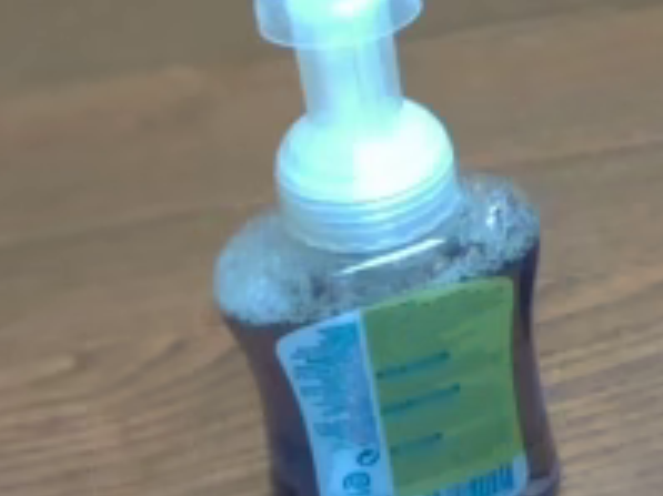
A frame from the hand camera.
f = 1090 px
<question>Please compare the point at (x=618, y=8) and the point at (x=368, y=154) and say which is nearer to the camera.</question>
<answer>point at (x=368, y=154)</answer>
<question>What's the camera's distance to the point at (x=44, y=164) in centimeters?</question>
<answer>55</answer>
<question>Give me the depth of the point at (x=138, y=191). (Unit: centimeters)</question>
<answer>51</answer>
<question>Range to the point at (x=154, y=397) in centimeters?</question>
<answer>39</answer>
